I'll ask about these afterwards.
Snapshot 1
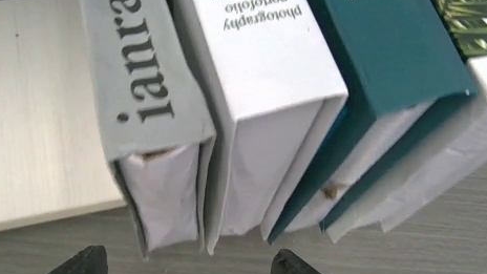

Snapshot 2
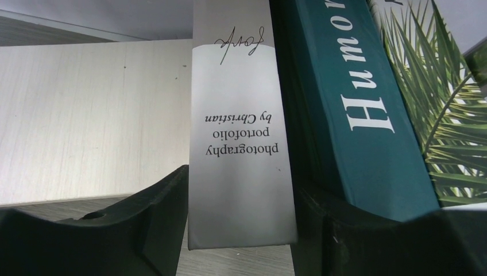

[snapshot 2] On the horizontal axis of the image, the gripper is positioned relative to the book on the left.
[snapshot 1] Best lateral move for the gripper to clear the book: right.
